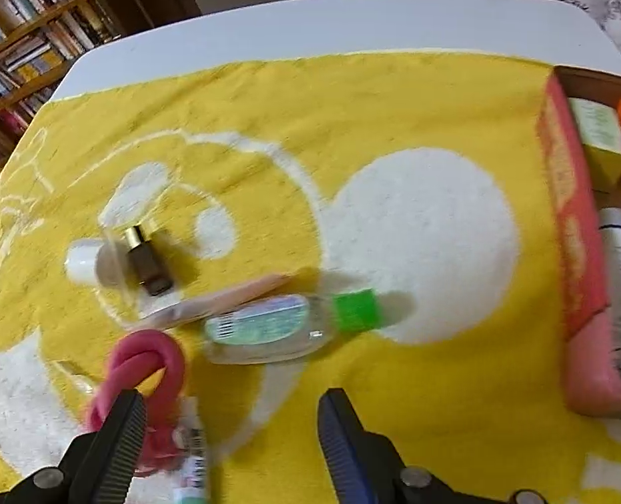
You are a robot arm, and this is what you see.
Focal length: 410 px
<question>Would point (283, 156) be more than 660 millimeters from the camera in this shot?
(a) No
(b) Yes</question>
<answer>a</answer>
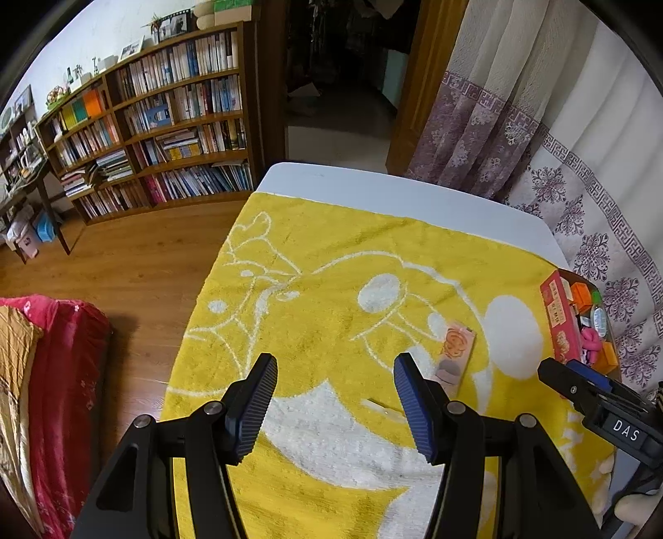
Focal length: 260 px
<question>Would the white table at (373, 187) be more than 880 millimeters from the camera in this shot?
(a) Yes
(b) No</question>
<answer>b</answer>
